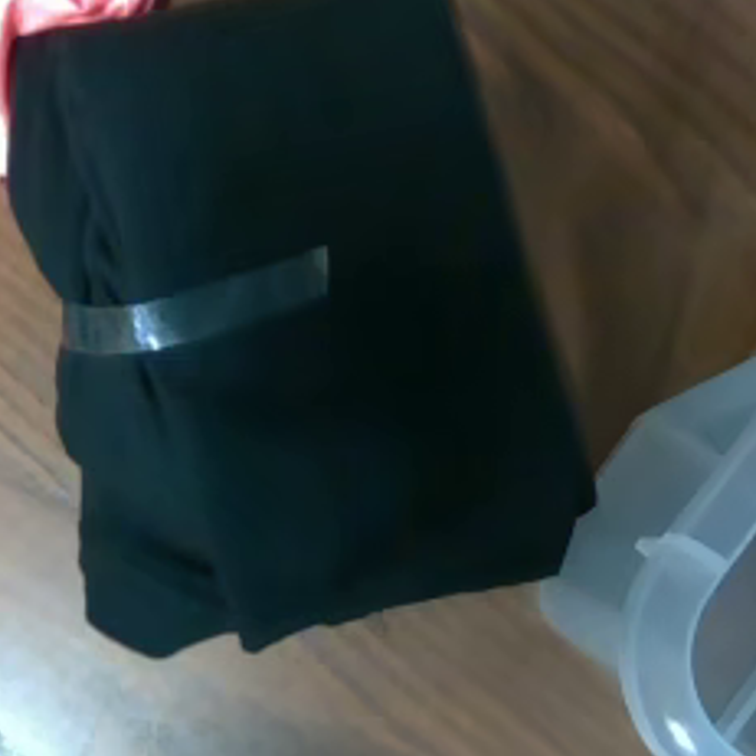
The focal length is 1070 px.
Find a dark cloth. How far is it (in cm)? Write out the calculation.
Location: (332, 453)
Edge pixels: (227, 2), (354, 618)
Apparent span = √((354 - 227)² + (618 - 2)²) = 629 px
Real span ≈ 16.4 cm
Depth = focal length · real span / apparent span = 1070 · 16.4 / 629 = 27.9 cm
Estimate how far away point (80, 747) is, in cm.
30.8
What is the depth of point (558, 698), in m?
0.312
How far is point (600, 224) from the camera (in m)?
0.324
